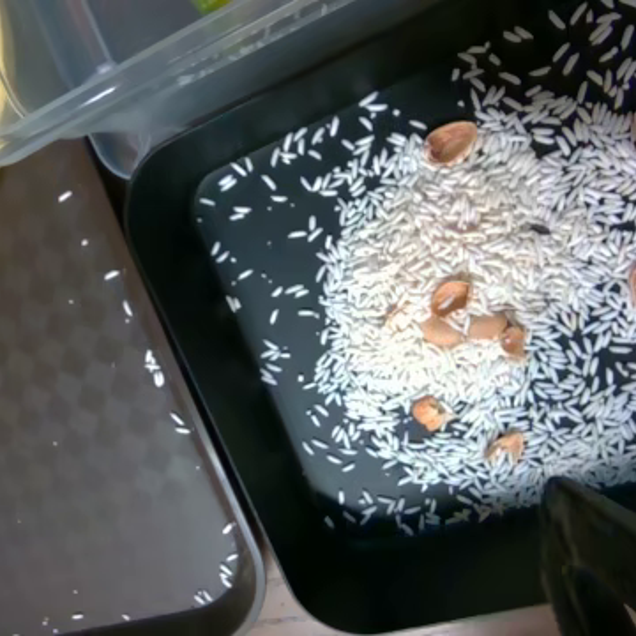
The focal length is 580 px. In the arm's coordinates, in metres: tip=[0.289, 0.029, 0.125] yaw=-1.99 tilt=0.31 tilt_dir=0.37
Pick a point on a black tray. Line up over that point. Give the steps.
Black tray: pixel (378, 582)
Spot straight below the gripper: (323, 335)
Error right in the image ≈ 0.026 m
Error up in the image ≈ -0.095 m
Image right, in the arm's axes = (cos(yaw), sin(yaw)) = (cos(-1.99), sin(-1.99)) = (-0.407, -0.913)
Image up, in the arm's axes = (-sin(yaw), cos(yaw)) = (0.913, -0.407)
Move = error right × image right + error up × image up = 0.026 × (-0.407, -0.913) + (-0.095) × (0.913, -0.407) = (-0.097, 0.015) m
Target = tip + move = (0.289, 0.029) + (-0.097, 0.015) = (0.192, 0.044) m
Distance to move = √((-0.097)² + 0.015²) = 0.098 m
Lined up to begin with (within 0.02 m)? 0.098 ≥ 0.02, so no
